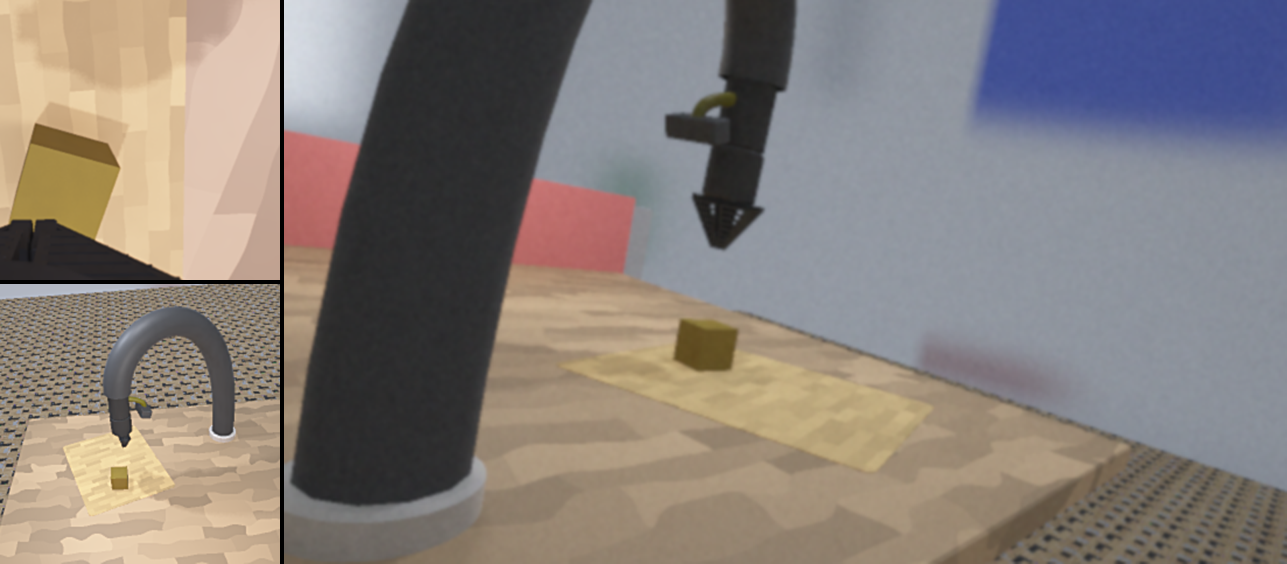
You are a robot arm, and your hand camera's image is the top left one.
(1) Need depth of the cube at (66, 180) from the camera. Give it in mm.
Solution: Roughly 200 millimeters.
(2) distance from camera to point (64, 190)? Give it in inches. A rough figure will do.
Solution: Roughly 8 inches.
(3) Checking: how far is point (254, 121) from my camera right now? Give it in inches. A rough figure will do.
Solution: Roughly 11 inches.
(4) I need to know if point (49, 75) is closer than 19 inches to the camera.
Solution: Yes.
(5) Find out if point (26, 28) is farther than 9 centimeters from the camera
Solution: Yes.
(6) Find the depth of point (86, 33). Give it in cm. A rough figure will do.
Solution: Roughly 23 centimeters.
